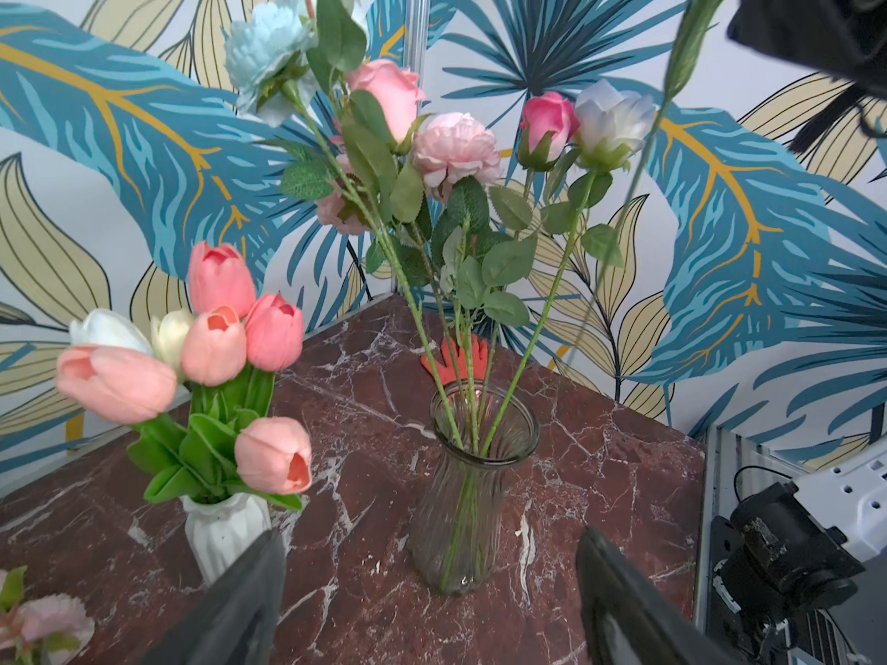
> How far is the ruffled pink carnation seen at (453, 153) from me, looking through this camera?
0.289 m
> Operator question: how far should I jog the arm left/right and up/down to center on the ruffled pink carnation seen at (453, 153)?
right 0.019 m, up 0.073 m
